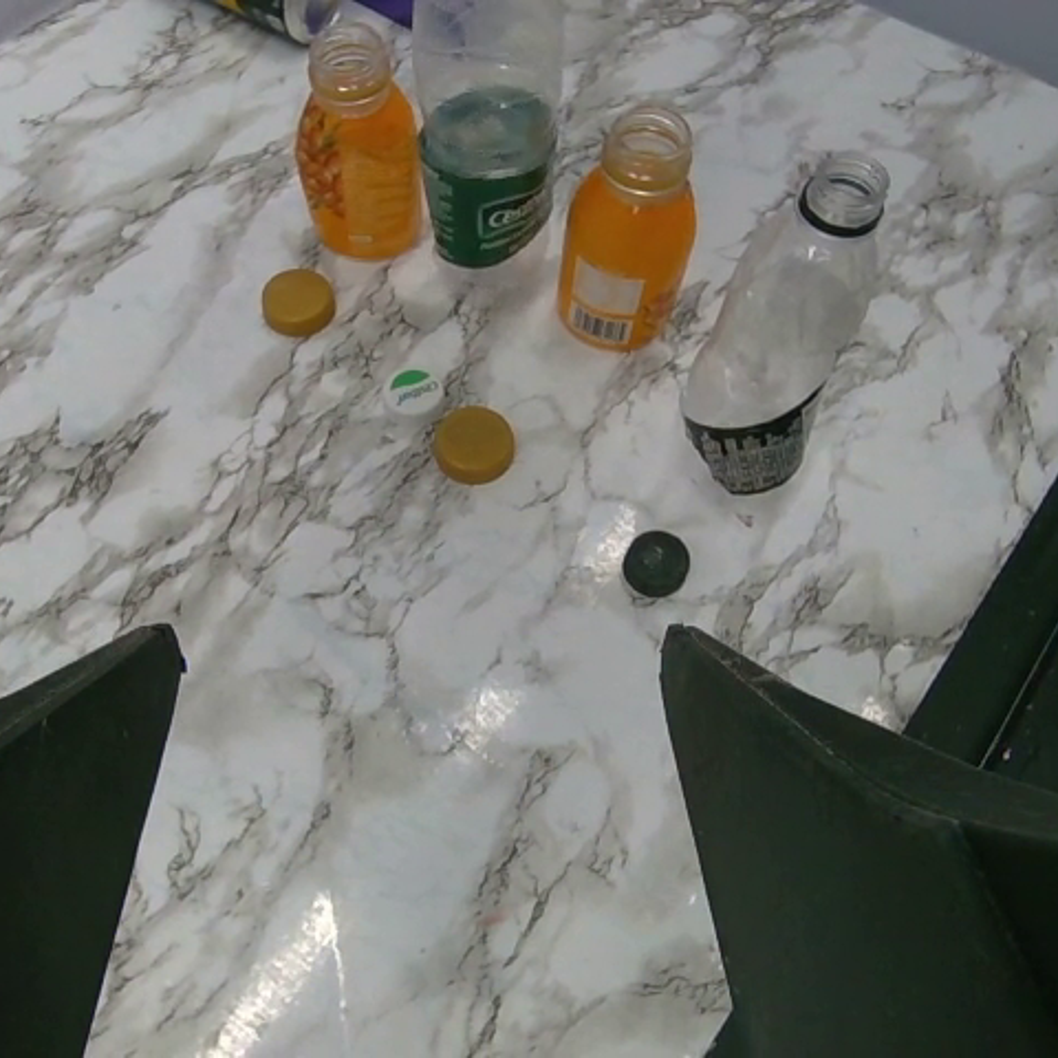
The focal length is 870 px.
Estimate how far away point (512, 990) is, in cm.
33.0
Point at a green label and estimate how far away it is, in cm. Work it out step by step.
Position in the image: (488, 219)
Edge pixels: (429, 213), (548, 215)
Size in pixels = sqrt((548 - 429)^2 + (215 - 213)^2) = 119 px
Physical size: about 5.8 cm
Depth = focal length * physical size / size in pixels = 870 * 5.8 / 119 = 42.4 cm
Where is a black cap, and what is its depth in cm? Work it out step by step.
Position in the image: (655, 563)
Edge pixels: (646, 596), (667, 534)
Size in pixels = sqrt((667 - 646)^2 + (596 - 534)^2) = 65 px
Physical size: about 3.1 cm
Depth = focal length * physical size / size in pixels = 870 * 3.1 / 65 = 41.5 cm
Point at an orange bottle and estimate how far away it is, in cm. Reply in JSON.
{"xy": [355, 142], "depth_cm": 43.1}
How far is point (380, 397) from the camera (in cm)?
45.6
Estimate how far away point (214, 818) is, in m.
0.36
